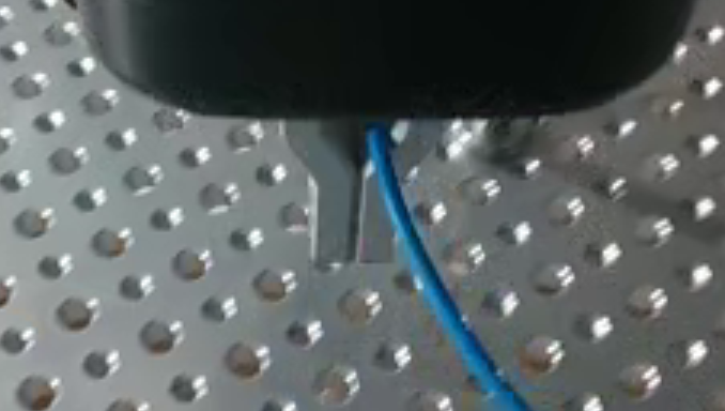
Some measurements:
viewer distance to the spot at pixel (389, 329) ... 21.7 cm
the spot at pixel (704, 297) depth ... 22.7 cm
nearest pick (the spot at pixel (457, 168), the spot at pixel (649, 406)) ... the spot at pixel (649, 406)
